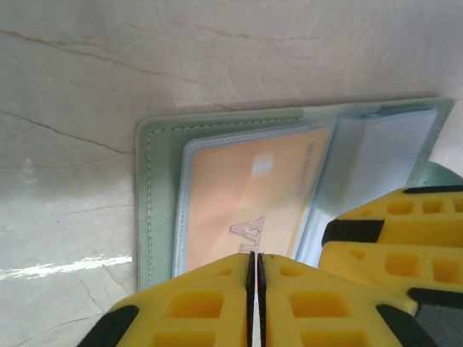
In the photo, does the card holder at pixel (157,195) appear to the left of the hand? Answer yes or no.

Yes.

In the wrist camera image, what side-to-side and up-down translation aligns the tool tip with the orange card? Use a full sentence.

The gripper is lined up with the orange card once it moves 5 millimeters left and 4 millimeters up.

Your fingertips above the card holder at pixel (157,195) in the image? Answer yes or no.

No.

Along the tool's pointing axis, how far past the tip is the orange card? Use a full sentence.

The approach depth from the fingertips to the orange card is about 37 millimeters.

